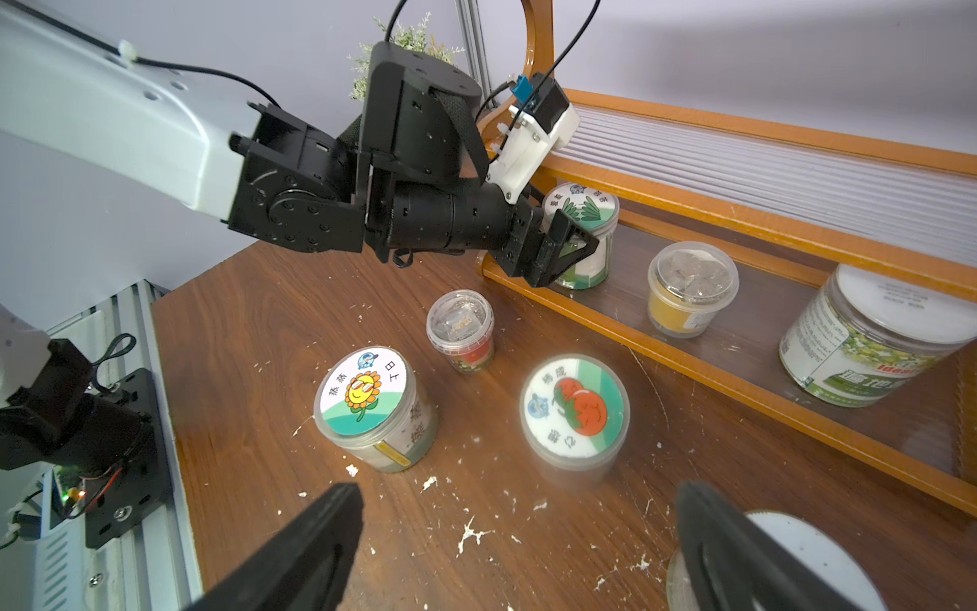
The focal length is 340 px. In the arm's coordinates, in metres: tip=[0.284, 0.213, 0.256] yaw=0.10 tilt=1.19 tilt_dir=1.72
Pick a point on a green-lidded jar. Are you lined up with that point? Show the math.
Green-lidded jar: at (581, 206)
Going straight down, the gripper lands at: (535, 588)
Offset right in the picture ≈ 0.069 m
Offset up in the picture ≈ 0.276 m
Picture right, in the arm's axes = (cos(yaw), sin(yaw)) = (cos(0.10), sin(0.10)) = (0.995, 0.100)
Picture up, in the arm's axes = (-sin(yaw), cos(yaw)) = (-0.100, 0.995)
Move = offset right * picture right + offset up * picture up = 0.069 * (0.995, 0.100) + 0.276 * (-0.100, 0.995) = (0.041, 0.282) m
New position = tip + move = (0.284, 0.213) + (0.041, 0.282) = (0.325, 0.495) m
Distance to move = sqrt(0.041^2 + 0.282^2) = 0.285 m
Lined up (within 0.02 m)? 0.285 >= 0.02, so no
